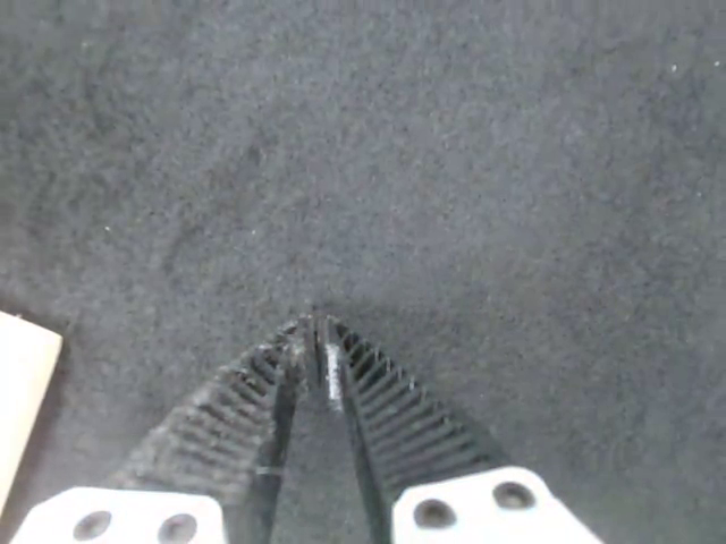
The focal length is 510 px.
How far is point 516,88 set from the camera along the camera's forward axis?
0.124m

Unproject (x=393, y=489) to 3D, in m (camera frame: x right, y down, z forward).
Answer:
(0.005, 0.034, 0.078)

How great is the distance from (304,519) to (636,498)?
0.091 metres

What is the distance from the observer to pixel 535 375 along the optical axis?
13.5 centimetres

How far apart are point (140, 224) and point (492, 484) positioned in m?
0.095

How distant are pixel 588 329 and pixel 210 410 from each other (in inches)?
3.77

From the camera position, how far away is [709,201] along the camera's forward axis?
13.1 centimetres

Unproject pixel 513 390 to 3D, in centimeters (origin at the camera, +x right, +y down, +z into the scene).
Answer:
(4.1, 3.3, 13.5)

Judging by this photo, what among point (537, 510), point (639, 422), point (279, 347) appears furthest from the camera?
point (639, 422)

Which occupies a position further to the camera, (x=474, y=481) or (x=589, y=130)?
(x=589, y=130)

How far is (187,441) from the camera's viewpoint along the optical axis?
0.284 feet

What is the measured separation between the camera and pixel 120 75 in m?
0.118

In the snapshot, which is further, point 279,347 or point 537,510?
point 279,347

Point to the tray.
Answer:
(17,387)

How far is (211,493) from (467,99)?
0.327 feet

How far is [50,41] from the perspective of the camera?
0.116 m

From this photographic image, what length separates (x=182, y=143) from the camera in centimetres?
12.1

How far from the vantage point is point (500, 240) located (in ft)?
0.423
